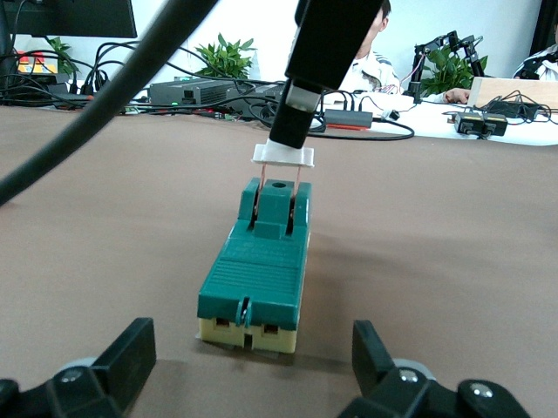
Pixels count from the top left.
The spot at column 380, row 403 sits 9.1 centimetres from the camera.
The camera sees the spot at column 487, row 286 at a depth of 20.5 centimetres.
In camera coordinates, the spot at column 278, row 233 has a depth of 18.9 centimetres.
